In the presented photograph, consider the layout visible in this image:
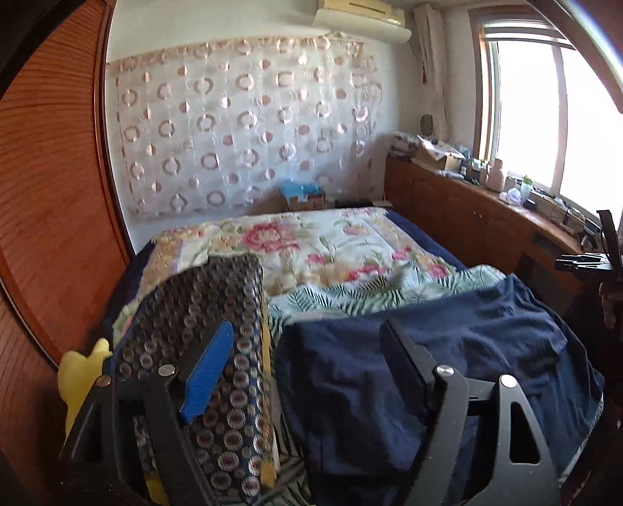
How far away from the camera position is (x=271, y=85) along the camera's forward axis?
4.708 ft

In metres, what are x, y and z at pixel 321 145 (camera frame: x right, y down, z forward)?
(0.128, -0.943, 1.787)

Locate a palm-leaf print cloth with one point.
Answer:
[350,296]

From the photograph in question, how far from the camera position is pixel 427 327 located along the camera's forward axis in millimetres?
300

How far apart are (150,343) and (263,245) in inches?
33.82

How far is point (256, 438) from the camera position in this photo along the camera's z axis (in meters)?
0.136

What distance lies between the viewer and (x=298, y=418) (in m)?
0.206

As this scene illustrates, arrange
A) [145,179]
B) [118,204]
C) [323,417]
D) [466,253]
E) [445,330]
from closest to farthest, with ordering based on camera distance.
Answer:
[323,417] → [445,330] → [118,204] → [466,253] → [145,179]

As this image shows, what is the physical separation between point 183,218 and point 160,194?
0.287 m

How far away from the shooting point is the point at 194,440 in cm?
12.5

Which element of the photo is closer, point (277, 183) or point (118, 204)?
point (118, 204)

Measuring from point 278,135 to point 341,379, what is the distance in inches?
71.85

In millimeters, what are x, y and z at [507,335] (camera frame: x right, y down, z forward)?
(314, 115, 264)

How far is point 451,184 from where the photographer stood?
1.353 meters

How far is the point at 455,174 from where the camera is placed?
4.580ft

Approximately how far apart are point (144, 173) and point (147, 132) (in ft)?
1.101

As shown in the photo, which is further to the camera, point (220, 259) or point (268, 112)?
point (268, 112)

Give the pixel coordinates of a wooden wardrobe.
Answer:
(46, 194)

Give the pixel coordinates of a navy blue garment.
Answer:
(432, 348)

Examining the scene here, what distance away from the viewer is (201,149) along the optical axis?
154.7 cm
